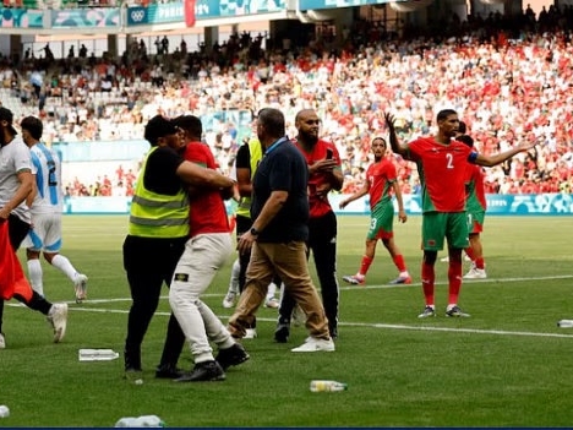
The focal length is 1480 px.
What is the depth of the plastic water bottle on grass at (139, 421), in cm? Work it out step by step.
Edges: (115, 422), (164, 422)
Actual size ~ 27.5 cm
Apparent size = 164 - 115 = 49 px
Depth = focal length * actual size / apparent size = 1480 * 27.5 / 49 = 830.6 cm
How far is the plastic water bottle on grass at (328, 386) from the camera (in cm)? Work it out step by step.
Edges: (309, 386), (346, 386)
Actual size ~ 25.5 cm
Apparent size = 346 - 309 = 37 px
Depth = focal length * actual size / apparent size = 1480 * 25.5 / 37 = 1020.0 cm
